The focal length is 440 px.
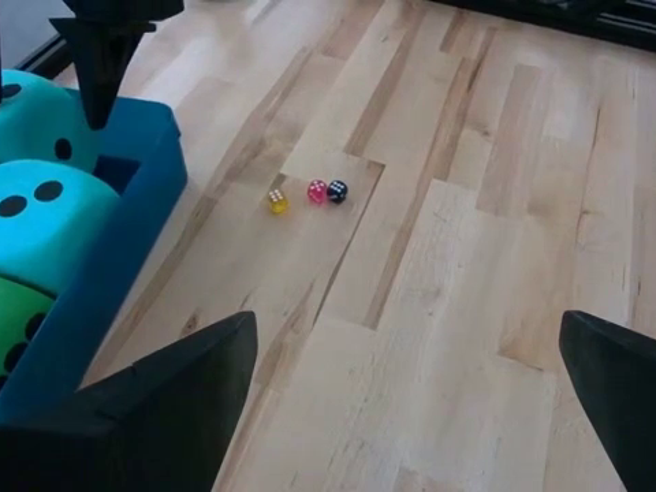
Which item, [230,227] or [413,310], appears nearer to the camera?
[413,310]

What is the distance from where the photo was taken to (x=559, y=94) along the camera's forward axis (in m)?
0.448

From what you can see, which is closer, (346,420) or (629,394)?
(629,394)

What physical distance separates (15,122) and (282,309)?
228 millimetres

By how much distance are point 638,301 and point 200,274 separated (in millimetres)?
341

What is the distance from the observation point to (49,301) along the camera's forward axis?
0.923 ft

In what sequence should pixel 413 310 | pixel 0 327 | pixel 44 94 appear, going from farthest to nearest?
pixel 44 94 > pixel 413 310 > pixel 0 327

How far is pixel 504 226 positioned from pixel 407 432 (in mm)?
188

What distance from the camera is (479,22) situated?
20.46 inches

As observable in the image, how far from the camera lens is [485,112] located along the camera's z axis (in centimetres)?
43.6

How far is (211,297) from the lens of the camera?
1.122 feet

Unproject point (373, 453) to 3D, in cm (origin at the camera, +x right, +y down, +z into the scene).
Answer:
(2.9, 13.1, 27.7)

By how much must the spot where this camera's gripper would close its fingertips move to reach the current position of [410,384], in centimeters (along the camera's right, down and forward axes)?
(3.6, 7.5, 19.0)

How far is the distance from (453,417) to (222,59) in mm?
428

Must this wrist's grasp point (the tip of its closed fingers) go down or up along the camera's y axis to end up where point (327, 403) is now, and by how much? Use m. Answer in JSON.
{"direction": "down", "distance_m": 0.085}

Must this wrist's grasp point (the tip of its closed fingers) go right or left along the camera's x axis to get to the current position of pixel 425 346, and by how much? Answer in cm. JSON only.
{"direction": "right", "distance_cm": 4.9}

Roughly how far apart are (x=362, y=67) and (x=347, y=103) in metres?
0.060

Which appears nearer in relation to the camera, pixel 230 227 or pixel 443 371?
pixel 443 371

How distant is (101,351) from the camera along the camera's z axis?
1.061 ft

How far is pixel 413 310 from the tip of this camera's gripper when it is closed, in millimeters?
224

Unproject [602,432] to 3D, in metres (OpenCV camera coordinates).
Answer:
(0.057, 0.039, 0.086)

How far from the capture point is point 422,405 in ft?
0.952

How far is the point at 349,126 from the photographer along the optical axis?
1.417 ft

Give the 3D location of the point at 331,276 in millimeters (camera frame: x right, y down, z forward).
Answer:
(3, 24, 346)

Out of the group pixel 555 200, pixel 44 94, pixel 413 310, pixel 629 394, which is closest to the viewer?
pixel 629 394

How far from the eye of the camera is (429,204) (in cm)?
37.8

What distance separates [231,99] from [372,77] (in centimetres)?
14.8
